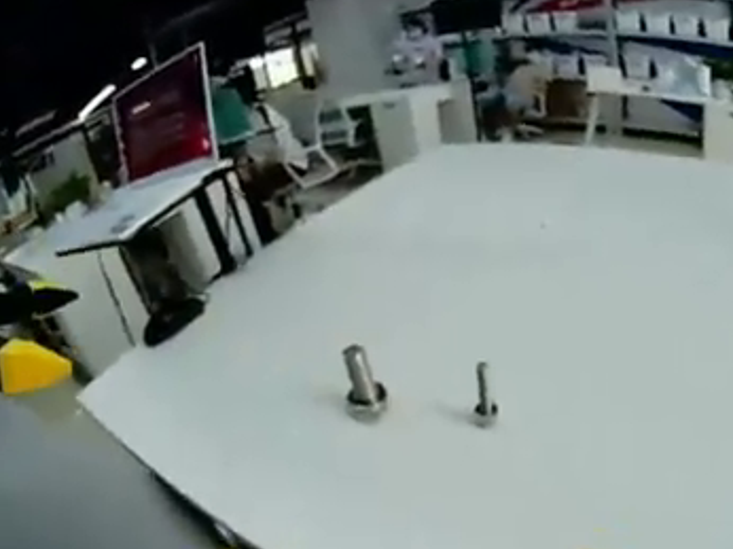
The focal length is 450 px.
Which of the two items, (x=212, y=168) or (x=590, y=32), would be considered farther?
(x=590, y=32)

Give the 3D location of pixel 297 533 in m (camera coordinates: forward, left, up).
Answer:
(0.289, 0.054, -0.188)

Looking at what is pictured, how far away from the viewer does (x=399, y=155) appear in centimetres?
380.4

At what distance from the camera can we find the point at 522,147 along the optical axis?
3.788ft

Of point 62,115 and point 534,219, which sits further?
point 62,115

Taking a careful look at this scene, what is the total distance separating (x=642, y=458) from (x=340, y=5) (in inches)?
269.46

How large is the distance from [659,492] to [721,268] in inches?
15.25

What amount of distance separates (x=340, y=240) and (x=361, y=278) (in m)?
0.17

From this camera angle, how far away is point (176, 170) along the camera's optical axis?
0.85m

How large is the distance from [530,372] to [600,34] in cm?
552.5

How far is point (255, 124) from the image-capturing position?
2.38 m

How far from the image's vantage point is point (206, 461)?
38.1 cm

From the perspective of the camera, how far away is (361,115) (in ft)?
13.25

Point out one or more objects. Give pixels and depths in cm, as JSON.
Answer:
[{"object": "bolt", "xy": [484, 395], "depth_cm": 33.6}, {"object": "stud", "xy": [363, 384], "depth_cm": 37.8}]

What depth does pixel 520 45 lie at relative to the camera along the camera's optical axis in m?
5.00

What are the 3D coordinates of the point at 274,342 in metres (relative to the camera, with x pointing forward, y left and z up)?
(0.538, 0.113, -0.081)

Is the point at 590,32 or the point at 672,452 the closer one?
the point at 672,452

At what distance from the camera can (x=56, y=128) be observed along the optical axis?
446.0 centimetres
